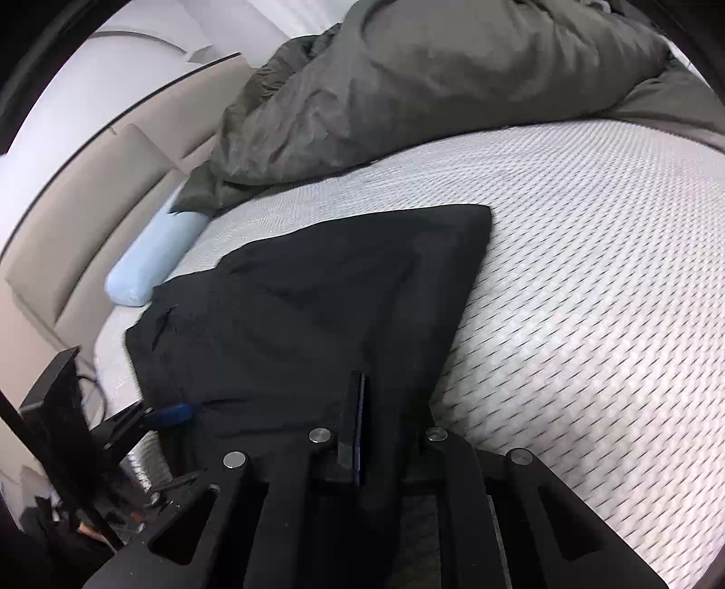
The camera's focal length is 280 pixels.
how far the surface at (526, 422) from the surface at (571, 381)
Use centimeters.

approximately 3.3 cm

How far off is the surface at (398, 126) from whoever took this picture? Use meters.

approximately 0.365 m

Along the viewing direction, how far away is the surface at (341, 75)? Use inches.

approximately 13.6 in

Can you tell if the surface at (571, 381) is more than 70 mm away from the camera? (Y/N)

Y

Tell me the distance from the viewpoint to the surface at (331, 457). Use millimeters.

approximately 71 mm

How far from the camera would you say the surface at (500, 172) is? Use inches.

approximately 10.1 in

